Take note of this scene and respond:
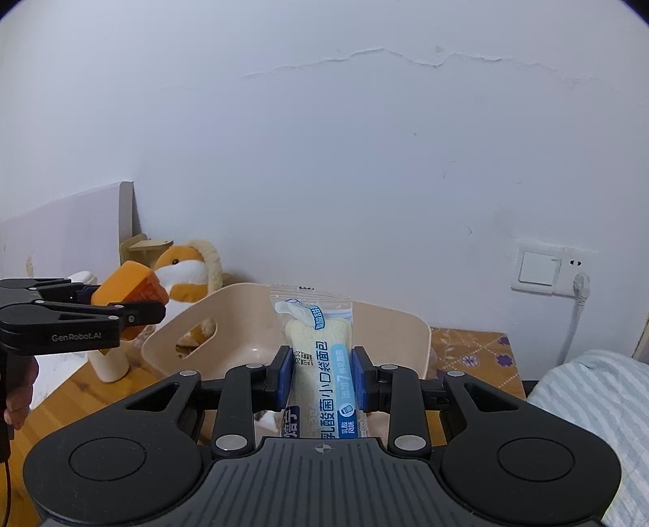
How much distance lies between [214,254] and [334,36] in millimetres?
404

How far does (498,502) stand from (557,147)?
0.51 meters

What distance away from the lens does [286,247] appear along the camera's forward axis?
54.2 centimetres

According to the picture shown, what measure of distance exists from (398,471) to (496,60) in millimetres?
516

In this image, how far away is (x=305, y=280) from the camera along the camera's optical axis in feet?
1.84

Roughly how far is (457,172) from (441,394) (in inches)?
16.38

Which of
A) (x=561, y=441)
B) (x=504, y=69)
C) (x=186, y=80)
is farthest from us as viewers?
(x=186, y=80)

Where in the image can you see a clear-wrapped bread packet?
[316,332]

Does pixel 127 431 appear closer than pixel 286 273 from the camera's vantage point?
Yes

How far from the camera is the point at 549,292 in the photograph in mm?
425

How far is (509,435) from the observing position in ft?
0.17

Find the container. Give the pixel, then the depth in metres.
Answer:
(405, 324), 0.348 metres

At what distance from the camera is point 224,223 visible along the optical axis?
558mm

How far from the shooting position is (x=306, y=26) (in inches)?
14.05

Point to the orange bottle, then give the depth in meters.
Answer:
(130, 283), 0.207 meters

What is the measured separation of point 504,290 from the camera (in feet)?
1.50

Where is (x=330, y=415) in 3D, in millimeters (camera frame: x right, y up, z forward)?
(2, -49, 108)

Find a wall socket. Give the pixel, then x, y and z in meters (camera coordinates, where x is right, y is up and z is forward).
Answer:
(547, 271), at (0.380, 0.023, 0.413)

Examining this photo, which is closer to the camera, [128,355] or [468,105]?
[468,105]

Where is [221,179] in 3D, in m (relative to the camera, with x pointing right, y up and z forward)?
(-0.191, 0.198, 0.519)

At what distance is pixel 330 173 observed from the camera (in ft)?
1.52
